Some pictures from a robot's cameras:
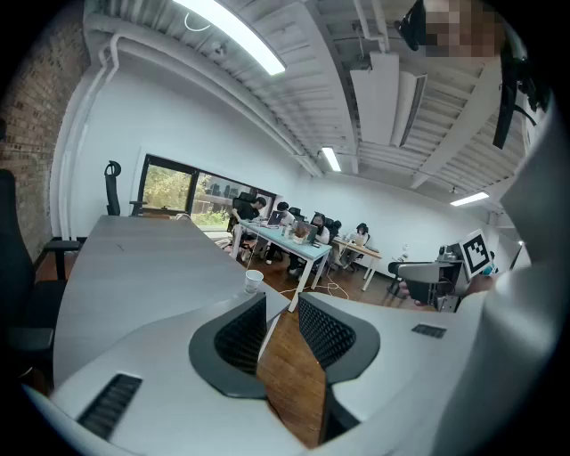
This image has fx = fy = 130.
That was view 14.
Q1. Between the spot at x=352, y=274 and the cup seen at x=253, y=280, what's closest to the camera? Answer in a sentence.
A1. Comparing the spot at x=352, y=274 with the cup seen at x=253, y=280, the nearer to the camera is the cup seen at x=253, y=280.

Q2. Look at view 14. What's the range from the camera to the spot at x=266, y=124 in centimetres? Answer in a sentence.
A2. Along the camera's viewing axis, the spot at x=266, y=124 is 207 cm out.

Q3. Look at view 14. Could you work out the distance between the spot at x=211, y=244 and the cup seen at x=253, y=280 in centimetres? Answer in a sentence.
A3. Going straight from the spot at x=211, y=244 to the cup seen at x=253, y=280 covers 53 cm.

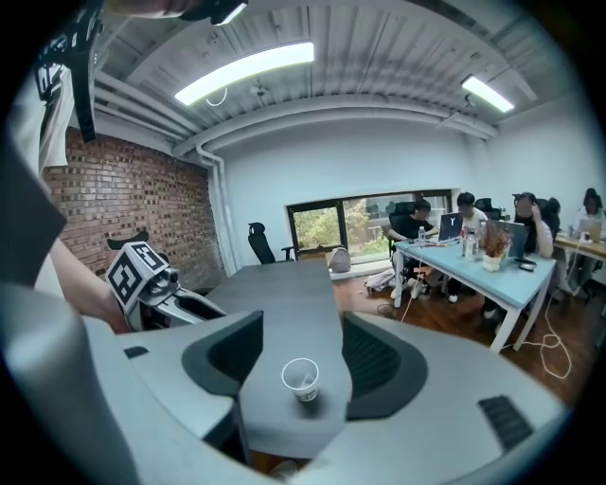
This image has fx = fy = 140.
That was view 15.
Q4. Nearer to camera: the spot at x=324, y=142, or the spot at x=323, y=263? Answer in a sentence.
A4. Of the spot at x=324, y=142 and the spot at x=323, y=263, the camera is closer to the spot at x=323, y=263.

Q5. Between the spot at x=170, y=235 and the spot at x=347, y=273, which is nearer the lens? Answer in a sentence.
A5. Comparing the spot at x=347, y=273 with the spot at x=170, y=235, the nearer to the camera is the spot at x=170, y=235.

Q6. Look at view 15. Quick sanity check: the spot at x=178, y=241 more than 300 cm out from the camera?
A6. no

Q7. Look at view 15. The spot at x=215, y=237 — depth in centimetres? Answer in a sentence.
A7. Seen from the camera, the spot at x=215, y=237 lies at a depth of 238 cm.

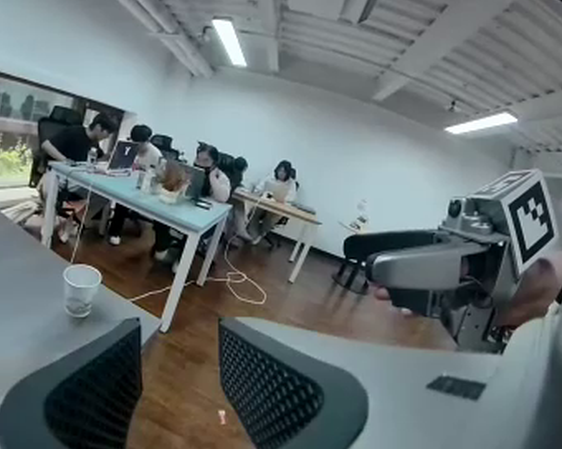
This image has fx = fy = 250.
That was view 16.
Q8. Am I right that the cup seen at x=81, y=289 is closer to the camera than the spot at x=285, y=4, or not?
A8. yes

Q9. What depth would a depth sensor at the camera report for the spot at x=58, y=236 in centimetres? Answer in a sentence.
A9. As far as I can tell, the spot at x=58, y=236 is 156 cm from the camera.

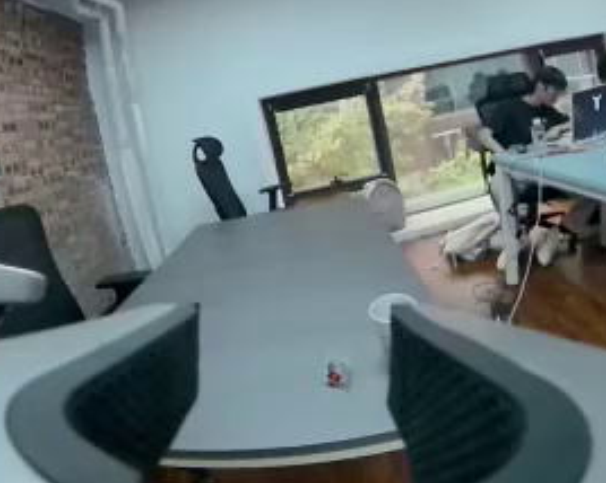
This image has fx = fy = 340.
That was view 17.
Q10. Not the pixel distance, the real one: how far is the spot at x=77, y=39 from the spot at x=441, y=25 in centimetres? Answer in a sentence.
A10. The vector from the spot at x=77, y=39 to the spot at x=441, y=25 has a length of 298 cm.

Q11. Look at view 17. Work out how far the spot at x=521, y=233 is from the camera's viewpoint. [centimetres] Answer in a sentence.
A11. The camera is separated from the spot at x=521, y=233 by 188 cm.

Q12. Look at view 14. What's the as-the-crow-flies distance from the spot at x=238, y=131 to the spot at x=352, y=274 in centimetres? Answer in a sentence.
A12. Between the spot at x=238, y=131 and the spot at x=352, y=274, the distance is 409 cm.

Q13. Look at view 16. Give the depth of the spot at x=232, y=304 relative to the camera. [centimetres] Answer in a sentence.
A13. From the lens, the spot at x=232, y=304 is about 203 cm away.

